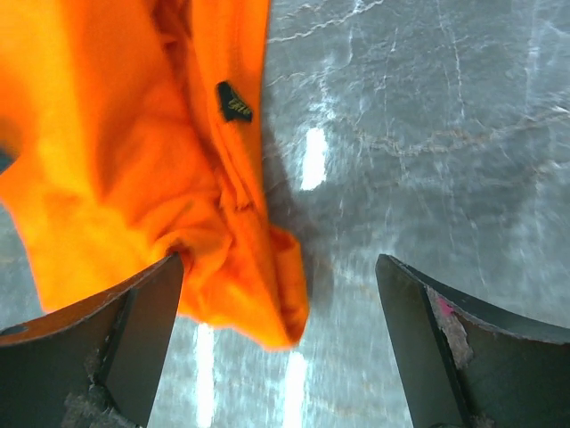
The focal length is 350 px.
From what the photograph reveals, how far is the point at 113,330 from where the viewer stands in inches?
3.54

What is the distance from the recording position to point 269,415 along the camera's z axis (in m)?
0.22

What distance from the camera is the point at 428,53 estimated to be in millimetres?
136

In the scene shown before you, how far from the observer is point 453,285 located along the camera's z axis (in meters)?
0.15

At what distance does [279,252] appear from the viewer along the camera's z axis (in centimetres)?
17.6

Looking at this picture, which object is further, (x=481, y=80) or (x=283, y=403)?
(x=283, y=403)

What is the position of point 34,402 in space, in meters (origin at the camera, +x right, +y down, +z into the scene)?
(-0.045, 0.034, 0.062)

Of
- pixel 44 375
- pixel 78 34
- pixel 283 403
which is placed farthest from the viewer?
pixel 283 403

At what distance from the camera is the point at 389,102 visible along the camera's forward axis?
0.15m

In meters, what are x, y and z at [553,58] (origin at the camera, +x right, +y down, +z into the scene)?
(0.095, -0.055, 0.121)

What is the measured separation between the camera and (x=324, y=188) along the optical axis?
0.552 feet

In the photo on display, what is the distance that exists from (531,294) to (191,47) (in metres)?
0.19

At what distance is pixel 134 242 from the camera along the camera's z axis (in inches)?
6.99

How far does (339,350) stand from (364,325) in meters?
0.02

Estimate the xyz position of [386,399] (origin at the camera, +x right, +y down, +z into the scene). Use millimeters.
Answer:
(54, 97, 182)

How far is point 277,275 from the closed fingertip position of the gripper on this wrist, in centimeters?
2.9

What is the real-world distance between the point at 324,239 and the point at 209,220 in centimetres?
5.8

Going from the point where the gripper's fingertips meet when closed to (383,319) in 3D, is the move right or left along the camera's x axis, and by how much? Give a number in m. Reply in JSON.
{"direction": "right", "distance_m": 0.051}

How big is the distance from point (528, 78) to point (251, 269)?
137mm

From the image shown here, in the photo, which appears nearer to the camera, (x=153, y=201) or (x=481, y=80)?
(x=481, y=80)

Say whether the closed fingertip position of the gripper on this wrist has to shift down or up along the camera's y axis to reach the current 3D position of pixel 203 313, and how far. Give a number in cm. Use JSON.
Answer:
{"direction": "down", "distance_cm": 3.3}

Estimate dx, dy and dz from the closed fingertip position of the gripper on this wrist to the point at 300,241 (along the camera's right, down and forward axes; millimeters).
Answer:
(11, -7, 31)

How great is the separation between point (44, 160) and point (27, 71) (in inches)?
1.81

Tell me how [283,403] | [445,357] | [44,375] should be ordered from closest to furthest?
[44,375], [445,357], [283,403]

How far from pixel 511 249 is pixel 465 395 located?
3.34 inches

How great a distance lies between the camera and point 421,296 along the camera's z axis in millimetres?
102

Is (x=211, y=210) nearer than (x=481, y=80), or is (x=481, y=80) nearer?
(x=481, y=80)
